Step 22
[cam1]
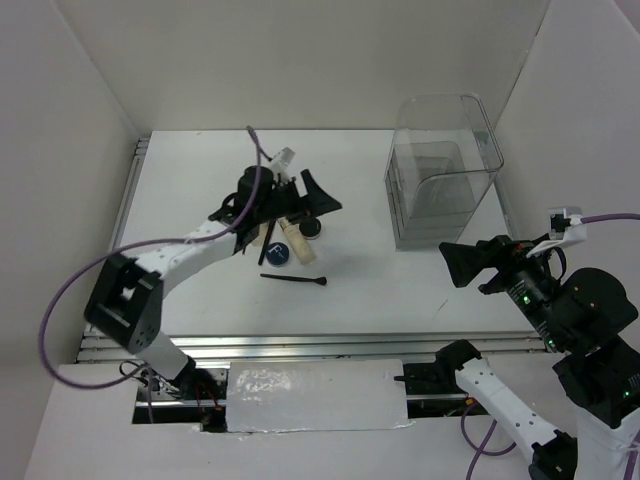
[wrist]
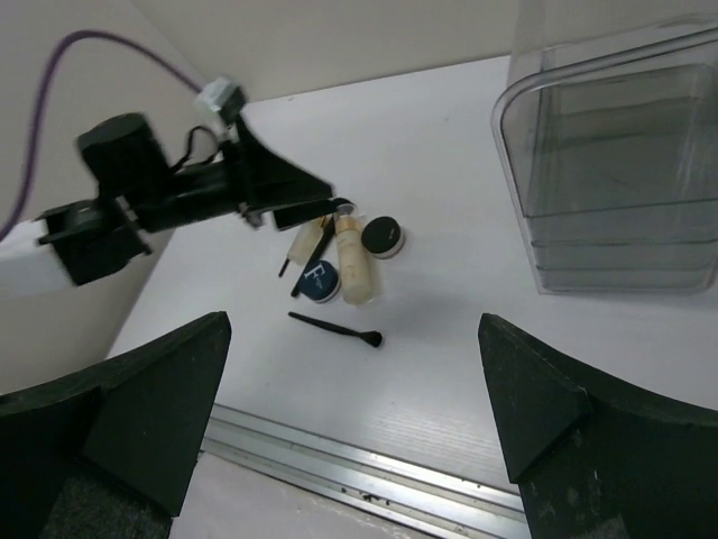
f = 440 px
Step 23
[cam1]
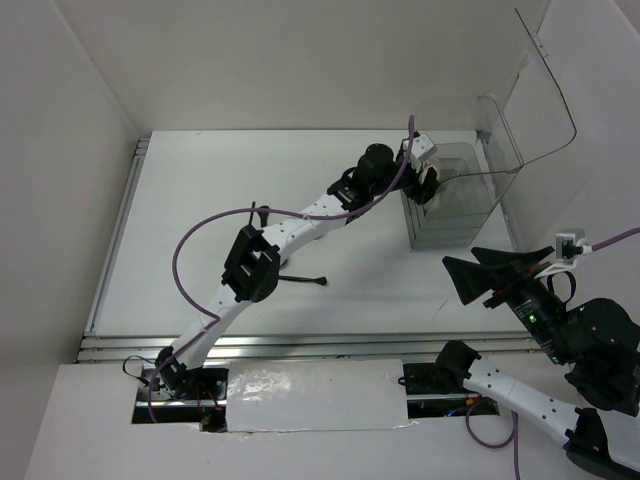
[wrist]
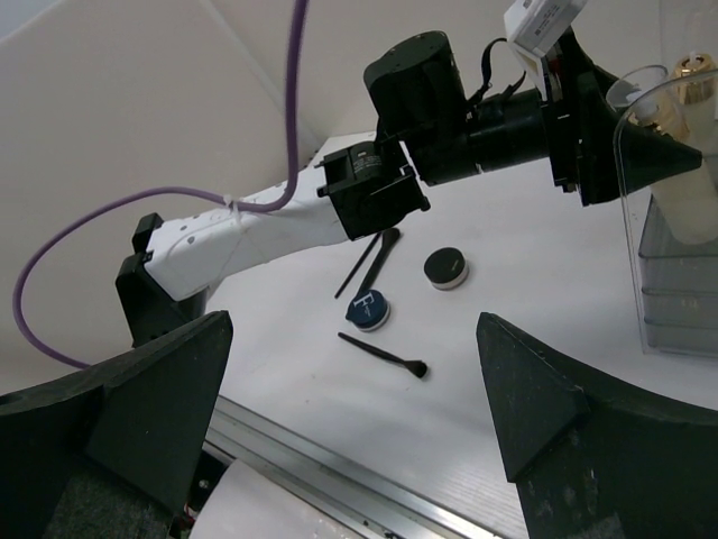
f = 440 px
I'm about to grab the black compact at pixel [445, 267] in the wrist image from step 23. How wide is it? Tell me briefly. About 60 millimeters, judging by the image.
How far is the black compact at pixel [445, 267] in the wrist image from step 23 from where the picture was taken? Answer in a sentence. It's 648 millimeters away.
